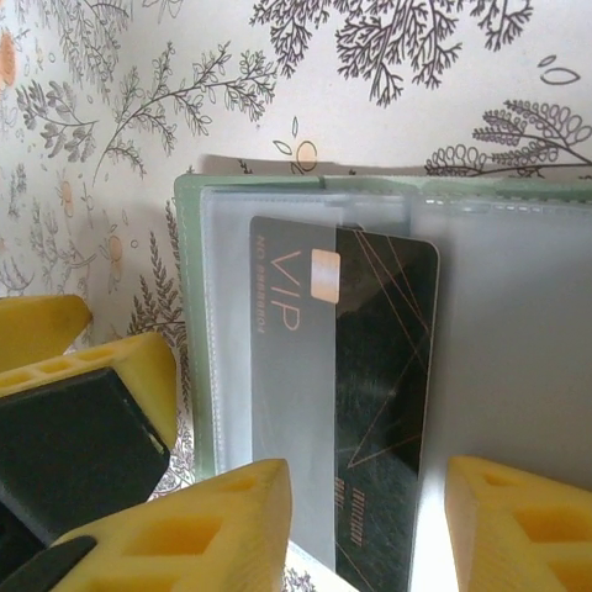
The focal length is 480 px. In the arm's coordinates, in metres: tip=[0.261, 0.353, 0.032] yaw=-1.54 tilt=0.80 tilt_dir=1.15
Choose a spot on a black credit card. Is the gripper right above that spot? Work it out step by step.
Black credit card: at (384, 370)
Spot straight below the gripper: (413, 454)
Offset right in the picture ≈ -0.007 m
Offset up in the picture ≈ 0.017 m
Picture right, in the arm's axes = (cos(yaw), sin(yaw)) = (cos(-1.54), sin(-1.54)) = (0.031, -1.000)
Picture up, in the arm's axes = (-sin(yaw), cos(yaw)) = (1.000, 0.031)
Move = offset right × picture right + offset up × picture up = -0.007 × (0.031, -1.000) + 0.017 × (1.000, 0.031) = (0.017, 0.008) m
Goal = tip + move = (0.261, 0.353) + (0.017, 0.008) = (0.278, 0.361) m
Length of the move = √(0.017² + 0.008²) = 0.019 m
Lined up (within 0.02 m)? 0.019 < 0.02, so yes
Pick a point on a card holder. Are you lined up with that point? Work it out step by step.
Card holder: at (581, 358)
Spot straight below the gripper: (413, 454)
Offset right in the picture ≈ 0.033 m
Offset up in the picture ≈ 0.026 m
Picture right, in the arm's axes = (cos(yaw), sin(yaw)) = (cos(-1.54), sin(-1.54)) = (0.031, -1.000)
Picture up, in the arm's axes = (-sin(yaw), cos(yaw)) = (1.000, 0.031)
Move = offset right × picture right + offset up × picture up = 0.033 × (0.031, -1.000) + 0.026 × (1.000, 0.031) = (0.027, -0.032) m
Goal = tip + move = (0.261, 0.353) + (0.027, -0.032) = (0.288, 0.321) m
Length of the move = √(0.027² + (-0.032)²) = 0.042 m
Lined up (within 0.02 m)? 0.042 ≥ 0.02, so no
